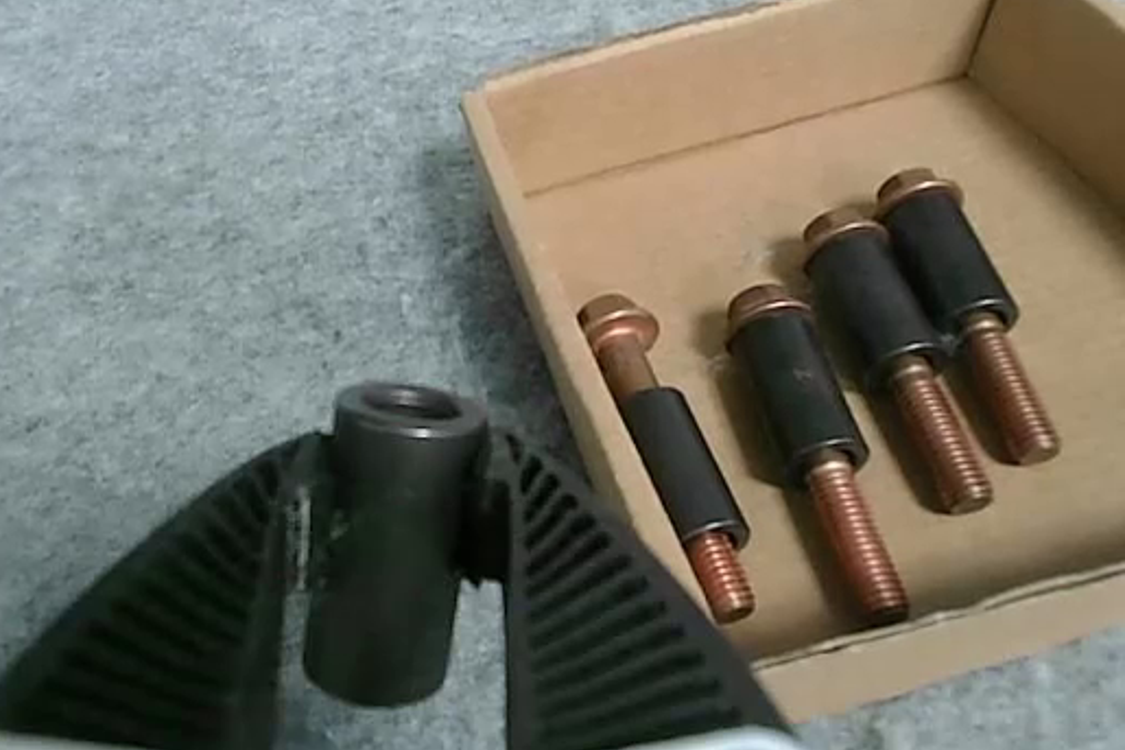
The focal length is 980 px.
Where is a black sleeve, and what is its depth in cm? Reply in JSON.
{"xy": [387, 600], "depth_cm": 12.0}
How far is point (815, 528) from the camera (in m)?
0.194
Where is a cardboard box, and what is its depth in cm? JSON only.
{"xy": [711, 97], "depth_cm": 26.2}
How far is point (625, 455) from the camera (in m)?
0.168
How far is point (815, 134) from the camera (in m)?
0.271
